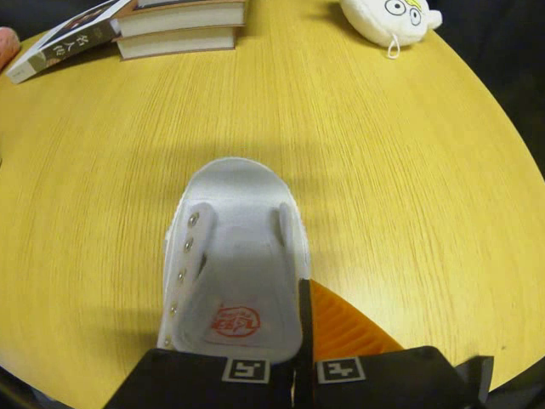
The ribbed orange sole at <347, 331> and the surface at <349, 48>: which one is nearer to the camera? Answer in a sentence. -> Of the ribbed orange sole at <347, 331> and the surface at <349, 48>, the shallower in depth is the ribbed orange sole at <347, 331>.
The surface at <118, 111> and the surface at <256, 48>: which one is nearer to the camera? Answer in a sentence. -> Of the surface at <118, 111> and the surface at <256, 48>, the shallower in depth is the surface at <118, 111>.
The surface at <298, 47> and the surface at <470, 306>: which one is nearer to the camera? Answer in a sentence. -> Of the surface at <298, 47> and the surface at <470, 306>, the shallower in depth is the surface at <470, 306>.
